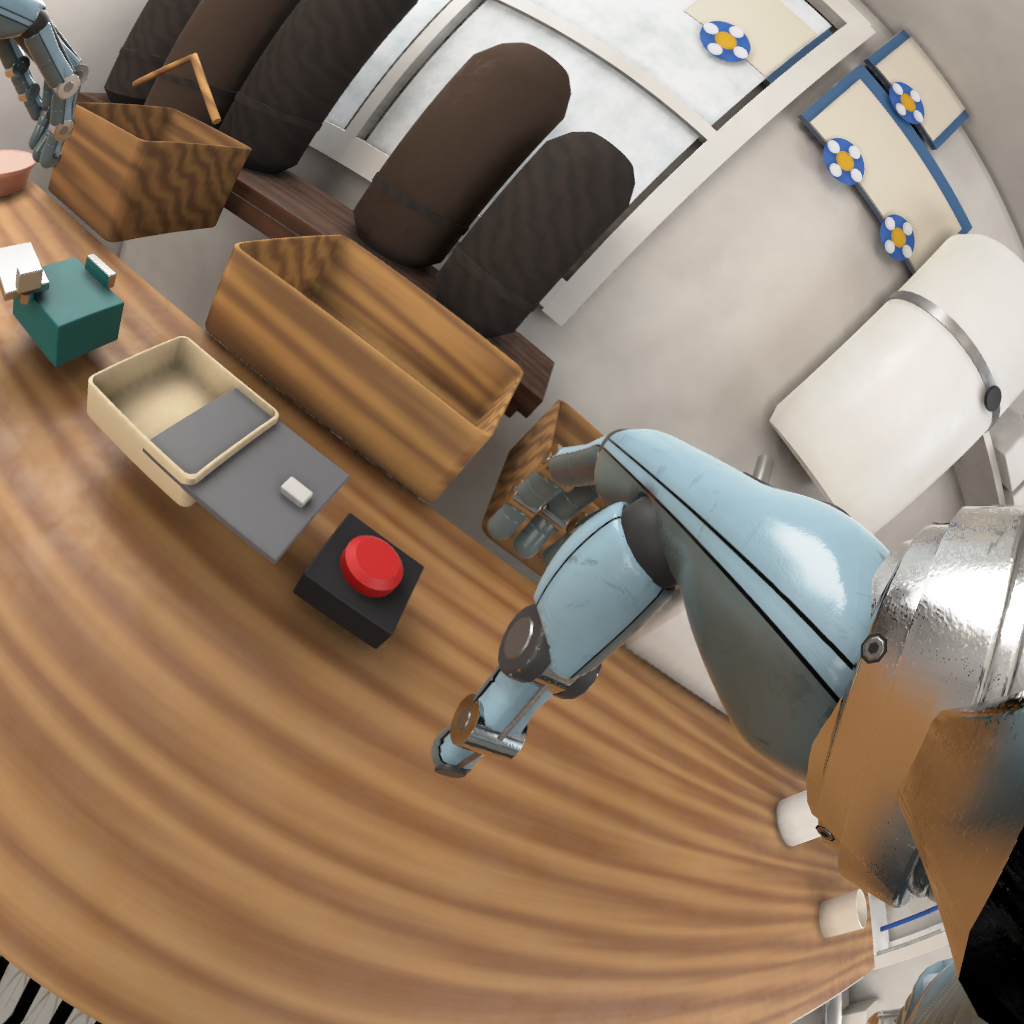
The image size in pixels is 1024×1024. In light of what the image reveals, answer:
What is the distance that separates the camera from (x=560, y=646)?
0.369ft

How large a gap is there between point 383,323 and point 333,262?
6.08 inches

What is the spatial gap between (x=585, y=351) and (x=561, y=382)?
12.2 centimetres

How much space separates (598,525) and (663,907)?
0.564 metres

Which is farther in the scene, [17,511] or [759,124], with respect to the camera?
[759,124]

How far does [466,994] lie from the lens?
20.5cm

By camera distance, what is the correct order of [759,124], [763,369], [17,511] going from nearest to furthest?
[17,511] < [759,124] < [763,369]

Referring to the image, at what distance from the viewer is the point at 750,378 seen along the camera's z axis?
117.3cm

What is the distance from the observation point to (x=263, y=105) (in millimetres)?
558

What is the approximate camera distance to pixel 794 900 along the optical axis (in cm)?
49.2

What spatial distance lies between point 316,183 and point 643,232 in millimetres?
994

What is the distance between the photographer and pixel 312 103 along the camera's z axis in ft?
2.010

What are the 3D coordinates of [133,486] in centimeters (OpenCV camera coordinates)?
(-34.8, -2.3, 30.5)

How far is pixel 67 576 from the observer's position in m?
0.221

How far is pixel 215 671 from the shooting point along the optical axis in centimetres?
27.7

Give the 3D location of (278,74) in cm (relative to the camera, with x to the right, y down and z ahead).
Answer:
(-49.3, -92.3, 51.4)

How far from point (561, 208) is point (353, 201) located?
0.827m

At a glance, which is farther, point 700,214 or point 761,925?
point 700,214

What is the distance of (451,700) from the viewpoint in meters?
0.411

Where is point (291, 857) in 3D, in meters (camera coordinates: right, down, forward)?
(-0.158, 0.247, 0.223)

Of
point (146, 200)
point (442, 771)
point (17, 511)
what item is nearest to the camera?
point (442, 771)

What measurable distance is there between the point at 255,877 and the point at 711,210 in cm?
148.6

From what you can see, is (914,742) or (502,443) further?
(502,443)
